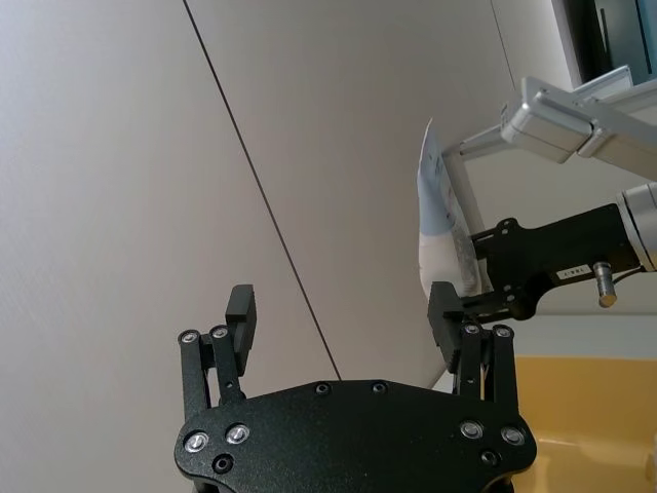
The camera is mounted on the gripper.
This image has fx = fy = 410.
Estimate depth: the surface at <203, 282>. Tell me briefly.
Around 43.9 centimeters.
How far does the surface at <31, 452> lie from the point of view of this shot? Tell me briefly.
Somewhere near 32.4 centimeters.
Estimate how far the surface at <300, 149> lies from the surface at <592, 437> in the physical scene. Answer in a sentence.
They're about 49.7 centimeters apart.
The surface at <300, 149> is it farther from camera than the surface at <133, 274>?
Yes
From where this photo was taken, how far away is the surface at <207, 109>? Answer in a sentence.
It's about 46.7 centimeters away.
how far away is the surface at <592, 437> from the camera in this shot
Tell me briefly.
45.1 centimeters.
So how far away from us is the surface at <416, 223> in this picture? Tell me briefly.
Roughly 72.0 centimeters from the viewpoint.
